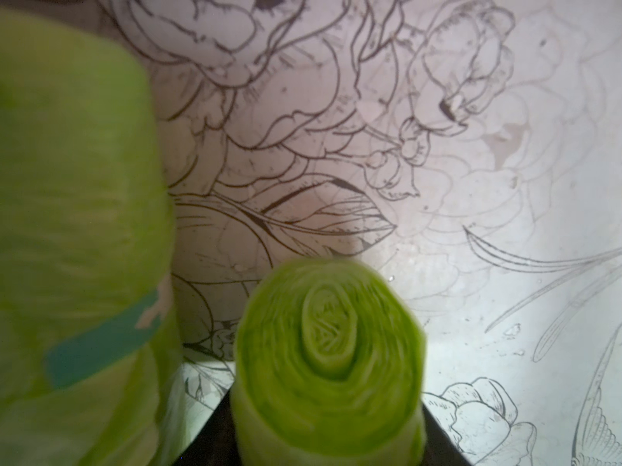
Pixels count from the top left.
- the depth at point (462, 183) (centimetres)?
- 8.2cm
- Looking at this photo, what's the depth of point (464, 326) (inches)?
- 4.1in
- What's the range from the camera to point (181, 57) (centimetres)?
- 6.7cm
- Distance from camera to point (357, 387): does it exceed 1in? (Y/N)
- Y
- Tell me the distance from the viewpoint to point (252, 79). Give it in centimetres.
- 6.9cm
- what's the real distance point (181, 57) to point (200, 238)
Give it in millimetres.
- 47mm
